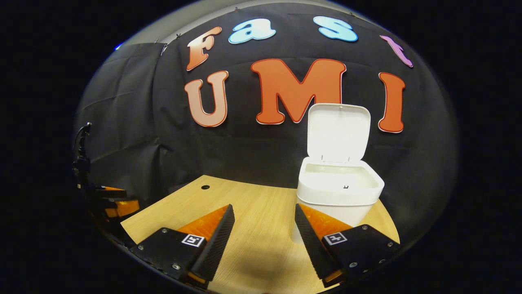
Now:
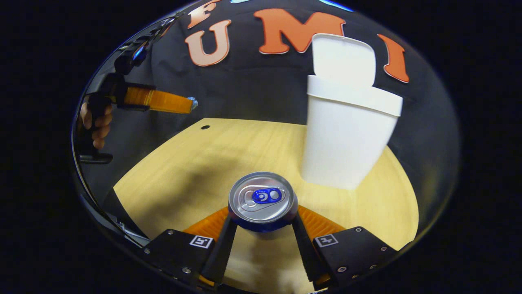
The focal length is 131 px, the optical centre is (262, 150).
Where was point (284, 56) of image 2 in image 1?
[279, 127]
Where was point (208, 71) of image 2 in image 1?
[208, 132]
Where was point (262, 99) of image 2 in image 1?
[258, 166]
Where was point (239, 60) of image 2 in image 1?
[236, 127]
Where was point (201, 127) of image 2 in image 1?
[201, 186]
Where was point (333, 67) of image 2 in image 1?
[326, 145]
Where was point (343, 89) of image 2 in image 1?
[328, 194]
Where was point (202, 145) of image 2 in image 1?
[202, 208]
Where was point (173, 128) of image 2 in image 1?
[174, 180]
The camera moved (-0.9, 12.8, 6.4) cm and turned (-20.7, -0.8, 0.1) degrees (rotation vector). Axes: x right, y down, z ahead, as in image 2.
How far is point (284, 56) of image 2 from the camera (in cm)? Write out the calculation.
Match in image 1: (279, 127)
Lens distortion: too large to triangulate
Depth ≈ 36.6 cm
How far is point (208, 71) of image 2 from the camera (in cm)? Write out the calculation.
Match in image 1: (208, 132)
Lens distortion: too large to triangulate
Depth ≈ 49.5 cm
